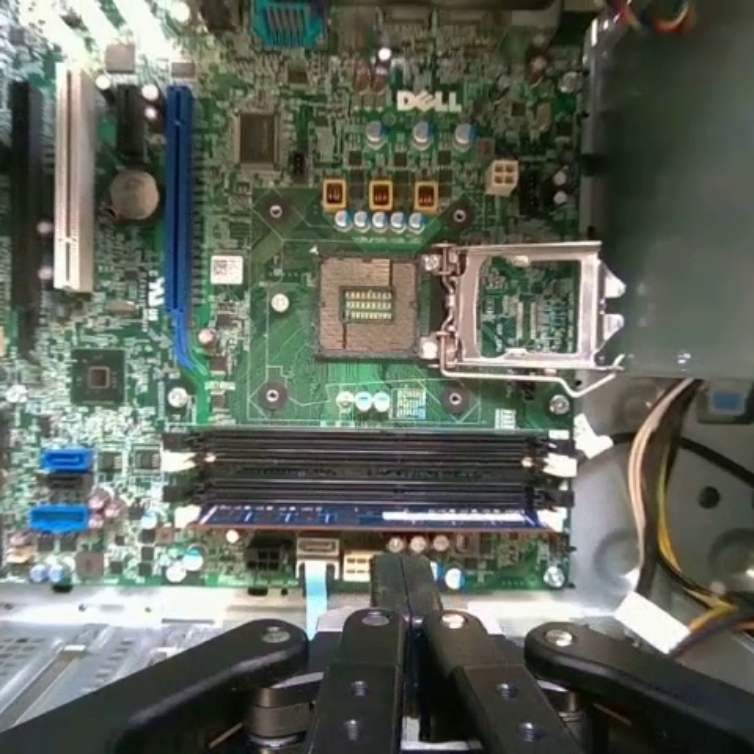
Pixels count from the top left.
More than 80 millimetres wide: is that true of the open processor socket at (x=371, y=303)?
no
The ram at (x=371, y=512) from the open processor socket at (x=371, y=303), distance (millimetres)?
Somewhere around 84 millimetres.
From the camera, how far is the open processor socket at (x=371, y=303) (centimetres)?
Approximately 25.5 centimetres.
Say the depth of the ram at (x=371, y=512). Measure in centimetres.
Maybe 24.4 centimetres.
